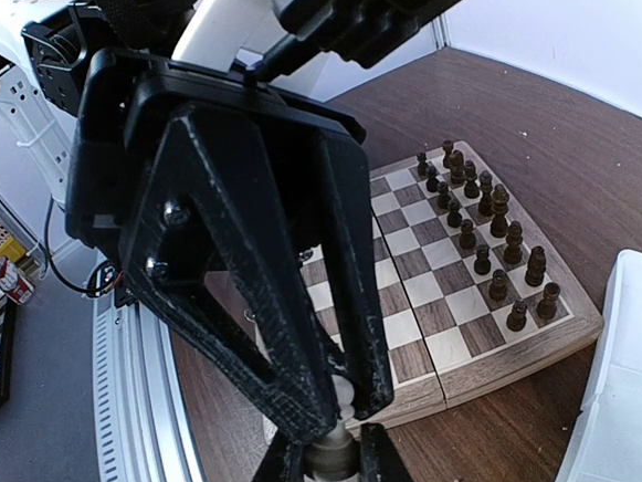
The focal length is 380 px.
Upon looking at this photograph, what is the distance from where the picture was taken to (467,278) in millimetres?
306

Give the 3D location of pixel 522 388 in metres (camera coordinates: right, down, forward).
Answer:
(0.157, 0.115, 0.248)

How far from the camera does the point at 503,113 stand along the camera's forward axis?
1.620 feet

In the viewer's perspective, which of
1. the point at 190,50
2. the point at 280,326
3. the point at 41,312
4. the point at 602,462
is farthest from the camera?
the point at 41,312

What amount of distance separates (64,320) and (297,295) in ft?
1.966

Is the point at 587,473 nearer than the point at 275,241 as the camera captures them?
No

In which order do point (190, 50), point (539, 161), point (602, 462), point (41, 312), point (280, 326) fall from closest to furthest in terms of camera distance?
point (280, 326)
point (190, 50)
point (602, 462)
point (539, 161)
point (41, 312)

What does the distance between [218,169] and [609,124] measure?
0.563 meters

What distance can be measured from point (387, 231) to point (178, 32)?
0.284m

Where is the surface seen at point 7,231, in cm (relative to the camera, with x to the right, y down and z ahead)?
(-65.0, -2.0, 58.8)

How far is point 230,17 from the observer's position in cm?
9.3

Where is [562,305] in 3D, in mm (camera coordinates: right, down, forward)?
(194, 52, 255)

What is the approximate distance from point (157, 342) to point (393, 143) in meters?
0.414

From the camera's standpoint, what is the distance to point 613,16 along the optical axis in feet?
1.178

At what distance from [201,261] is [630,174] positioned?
0.477 metres

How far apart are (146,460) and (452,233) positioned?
1.235 ft

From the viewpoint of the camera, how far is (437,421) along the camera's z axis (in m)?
0.257

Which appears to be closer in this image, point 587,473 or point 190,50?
point 190,50

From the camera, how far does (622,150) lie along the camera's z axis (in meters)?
0.366

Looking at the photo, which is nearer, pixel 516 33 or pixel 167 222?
pixel 167 222

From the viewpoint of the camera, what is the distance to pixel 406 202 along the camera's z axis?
0.394 meters

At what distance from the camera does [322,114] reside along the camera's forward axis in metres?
0.129

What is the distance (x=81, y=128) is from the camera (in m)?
0.084
